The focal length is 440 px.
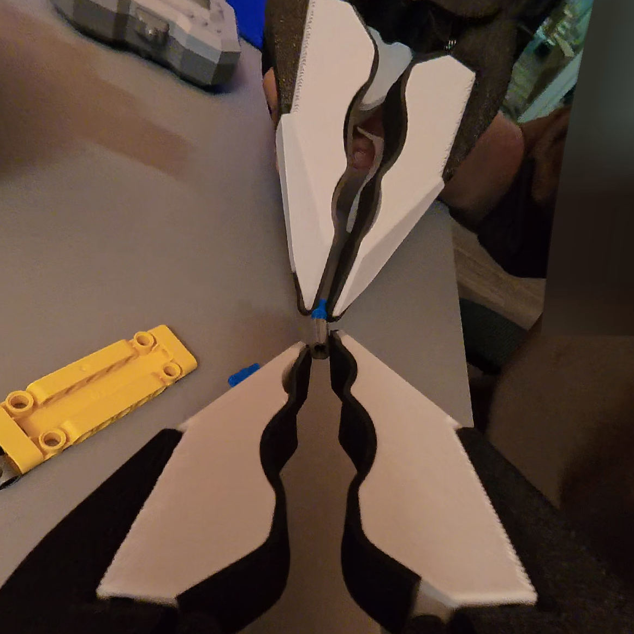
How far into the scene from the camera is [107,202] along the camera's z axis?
217 millimetres

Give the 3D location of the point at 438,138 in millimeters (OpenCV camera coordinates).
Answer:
(44, -61, 173)

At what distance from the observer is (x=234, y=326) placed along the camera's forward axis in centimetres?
21.2

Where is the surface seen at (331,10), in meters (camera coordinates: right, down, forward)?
(0.005, -0.098, 0.166)

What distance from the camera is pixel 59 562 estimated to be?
0.205ft

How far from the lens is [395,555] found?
0.063 meters

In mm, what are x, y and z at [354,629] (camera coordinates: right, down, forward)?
(14, 122, 151)

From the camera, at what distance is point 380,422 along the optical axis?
9.5 centimetres

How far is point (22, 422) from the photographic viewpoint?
0.456 ft

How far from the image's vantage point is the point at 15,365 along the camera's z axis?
151mm

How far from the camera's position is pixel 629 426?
224mm

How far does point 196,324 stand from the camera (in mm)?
201
